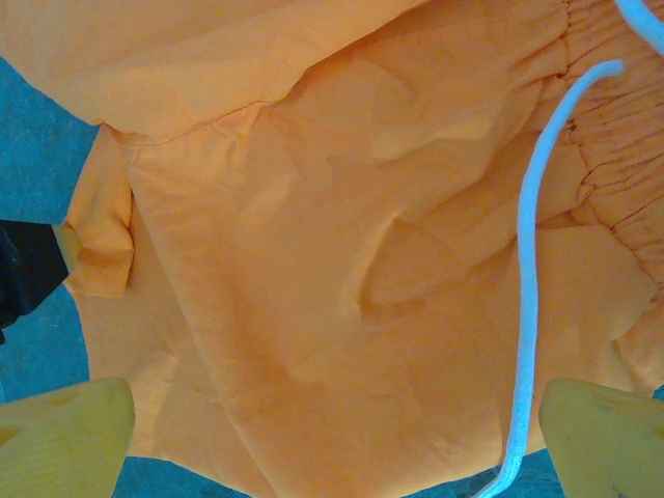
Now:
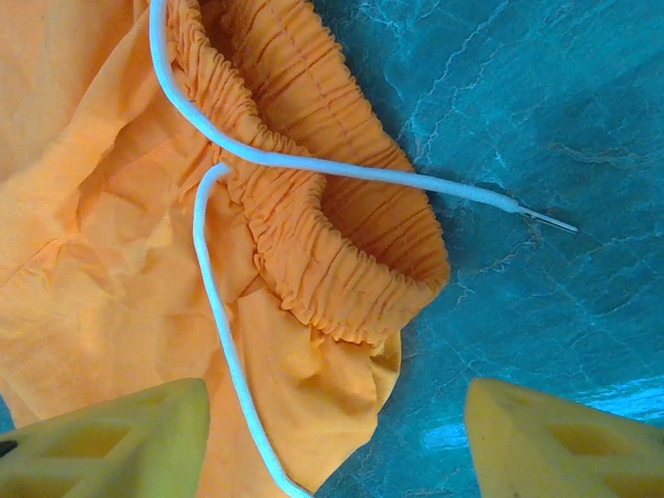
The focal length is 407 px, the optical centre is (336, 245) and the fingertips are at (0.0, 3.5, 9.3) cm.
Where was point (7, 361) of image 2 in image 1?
[158, 215]
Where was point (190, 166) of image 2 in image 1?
[511, 59]
